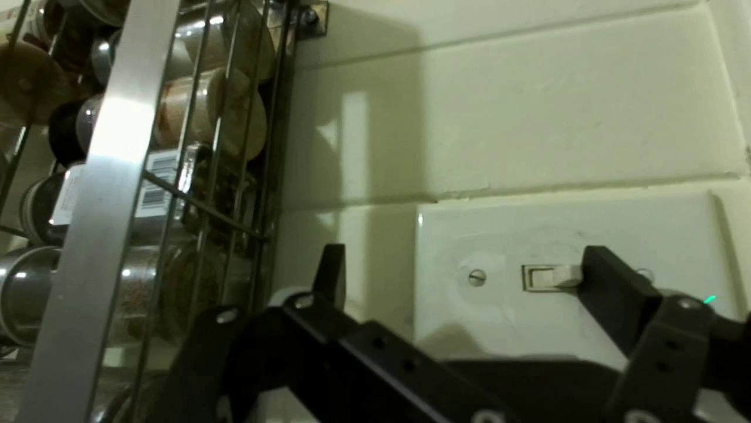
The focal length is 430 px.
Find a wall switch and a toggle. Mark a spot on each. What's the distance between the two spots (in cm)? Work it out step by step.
Wall switch: at (551, 249), depth ≈ 17.4 cm
Toggle: at (566, 275), depth ≈ 16.6 cm
Gap in the image plane ≈ 0.9 cm
Depth gap = 17.4 - 16.6 = 0.8 cm
Straight-line distance = sqrt(gap in the image plane^2 + depth gap^2) = sqrt(0.9^2 + 0.8^2) = 1.2 cm
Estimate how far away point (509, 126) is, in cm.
20.1
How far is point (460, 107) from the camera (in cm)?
21.1
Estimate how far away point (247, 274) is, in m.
0.201
